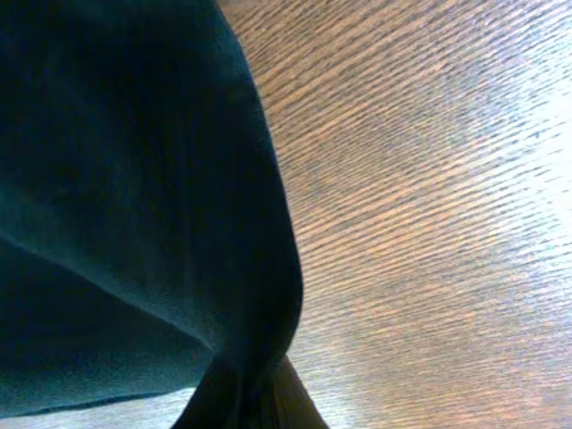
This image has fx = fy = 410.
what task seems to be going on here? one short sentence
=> The gripper seems to be handling a piece of dark fabric, maybe to fold or move it.
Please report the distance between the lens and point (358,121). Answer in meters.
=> Roughly 0.122 m
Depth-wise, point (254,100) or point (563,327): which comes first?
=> Point (254,100)
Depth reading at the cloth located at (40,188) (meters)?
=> Roughly 0.146 m
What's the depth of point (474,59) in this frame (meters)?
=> Roughly 0.108 m
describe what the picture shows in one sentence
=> A dark teal piece of fabric lies on the left over a brown wood-grain surface, bunched up at the dark gripper tips at the bottom edge.
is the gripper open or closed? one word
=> closed
